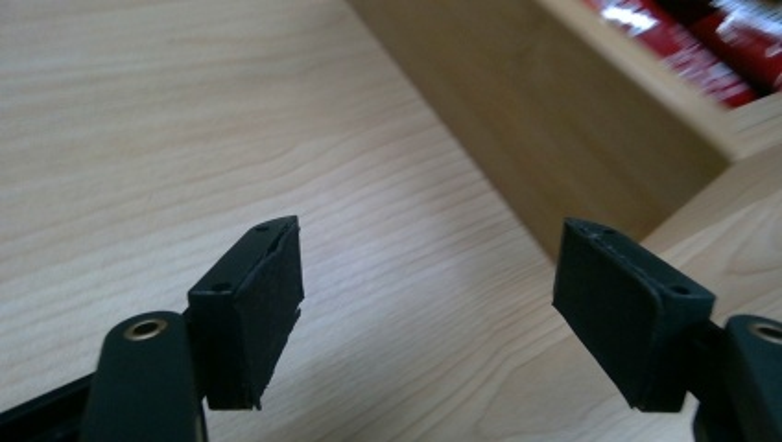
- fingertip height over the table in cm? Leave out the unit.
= 3.5
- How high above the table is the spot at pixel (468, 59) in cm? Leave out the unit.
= 3.8
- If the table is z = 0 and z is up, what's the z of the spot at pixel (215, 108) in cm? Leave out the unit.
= 0.0
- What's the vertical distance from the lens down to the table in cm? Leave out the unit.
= 13.2
